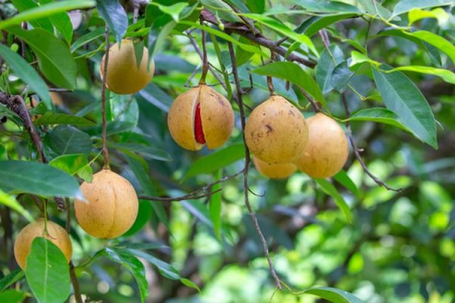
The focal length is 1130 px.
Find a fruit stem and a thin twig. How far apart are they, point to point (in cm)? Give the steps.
Fruit stem: at (104, 101), depth ≈ 104.6 cm
Thin twig: at (248, 165), depth ≈ 112.4 cm
Difference across the image ≈ 14.8 cm
Depth difference = 112.4 − 104.6 = 7.8 cm
Total distance = √(difference across the image² + depth difference²) = √(14.8² + 7.8²) = 16.7 cm
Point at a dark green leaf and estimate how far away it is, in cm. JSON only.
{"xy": [407, 104], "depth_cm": 107.7}
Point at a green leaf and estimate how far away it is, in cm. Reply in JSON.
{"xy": [227, 38], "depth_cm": 98.7}
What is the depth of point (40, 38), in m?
1.021
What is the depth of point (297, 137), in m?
1.089
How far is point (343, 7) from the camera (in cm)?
107.2
